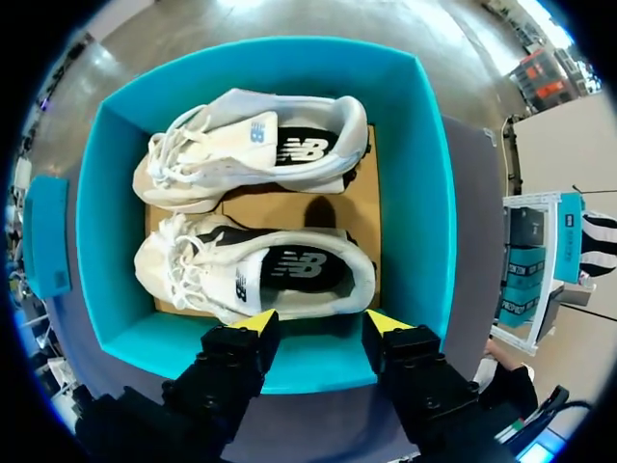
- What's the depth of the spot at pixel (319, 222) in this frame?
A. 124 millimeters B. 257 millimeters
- B. 257 millimeters
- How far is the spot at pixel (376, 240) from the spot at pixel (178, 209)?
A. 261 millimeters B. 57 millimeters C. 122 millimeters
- A. 261 millimeters
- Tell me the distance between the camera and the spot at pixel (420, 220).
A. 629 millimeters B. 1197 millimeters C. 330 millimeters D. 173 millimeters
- D. 173 millimeters
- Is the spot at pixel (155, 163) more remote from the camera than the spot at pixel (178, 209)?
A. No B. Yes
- A. No
